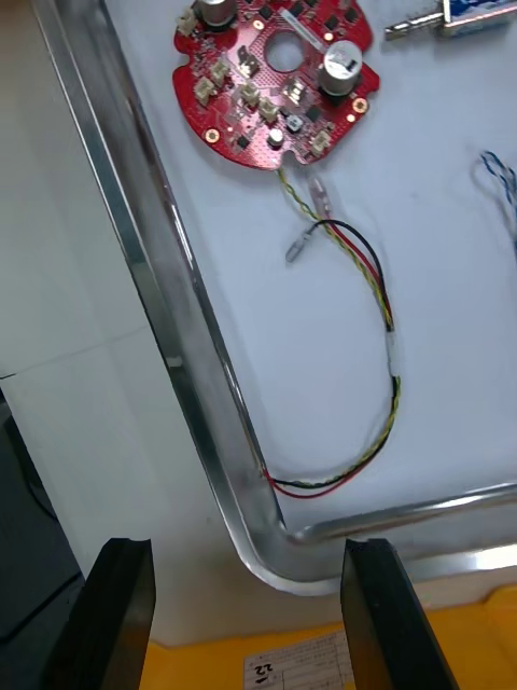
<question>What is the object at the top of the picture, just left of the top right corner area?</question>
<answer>It is a red circuit board with electronic components on it.</answer>
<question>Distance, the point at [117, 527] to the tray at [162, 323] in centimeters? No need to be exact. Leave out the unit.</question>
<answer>15</answer>
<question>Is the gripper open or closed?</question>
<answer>The gripper is open.</answer>
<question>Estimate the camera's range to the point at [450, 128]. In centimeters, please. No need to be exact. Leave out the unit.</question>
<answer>19</answer>
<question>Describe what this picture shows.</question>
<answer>A robot gripper is above the corner of a shiny metal tray that holds a red circuit board, some coloured wires and other parts.</answer>
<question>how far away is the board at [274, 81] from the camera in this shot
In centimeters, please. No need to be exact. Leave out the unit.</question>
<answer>19</answer>
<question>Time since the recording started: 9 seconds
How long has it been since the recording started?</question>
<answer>It has been 9 seconds since the recording started.</answer>
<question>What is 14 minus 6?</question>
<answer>14 minus 6 is 8.</answer>
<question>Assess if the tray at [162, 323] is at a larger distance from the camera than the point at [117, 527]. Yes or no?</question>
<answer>No.</answer>
